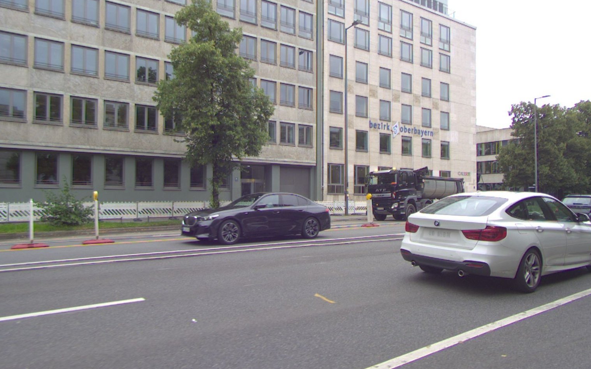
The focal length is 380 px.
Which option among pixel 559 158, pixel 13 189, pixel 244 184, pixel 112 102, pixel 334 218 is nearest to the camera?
pixel 334 218

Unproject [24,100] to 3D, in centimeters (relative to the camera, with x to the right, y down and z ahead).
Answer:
(-1526, -454, 2068)

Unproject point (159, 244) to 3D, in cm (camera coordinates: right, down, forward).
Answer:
(-368, 156, 1017)

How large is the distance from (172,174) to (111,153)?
294 inches

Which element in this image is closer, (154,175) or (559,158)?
(154,175)

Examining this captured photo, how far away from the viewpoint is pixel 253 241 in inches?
428

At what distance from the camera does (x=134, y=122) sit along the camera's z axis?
24133 millimetres

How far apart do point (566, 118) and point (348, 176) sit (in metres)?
53.5

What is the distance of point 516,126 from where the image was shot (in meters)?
63.3

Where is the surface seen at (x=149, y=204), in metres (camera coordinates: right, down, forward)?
(-8.96, 1.19, 23.05)

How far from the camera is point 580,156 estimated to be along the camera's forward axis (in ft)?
219

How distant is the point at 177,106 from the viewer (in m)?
19.2

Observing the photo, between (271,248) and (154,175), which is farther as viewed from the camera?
(154,175)

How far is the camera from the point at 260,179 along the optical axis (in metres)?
30.9

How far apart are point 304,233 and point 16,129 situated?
17872 millimetres

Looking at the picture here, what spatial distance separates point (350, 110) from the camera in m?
34.8

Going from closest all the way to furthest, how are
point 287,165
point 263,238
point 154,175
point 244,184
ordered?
point 263,238 → point 154,175 → point 287,165 → point 244,184

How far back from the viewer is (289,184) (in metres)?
31.6

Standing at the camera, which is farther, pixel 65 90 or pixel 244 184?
pixel 244 184

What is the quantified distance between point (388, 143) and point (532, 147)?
36.3 m

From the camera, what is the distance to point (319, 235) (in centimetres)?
1287

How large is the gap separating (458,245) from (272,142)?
2528cm

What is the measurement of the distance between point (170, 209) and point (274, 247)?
1595cm
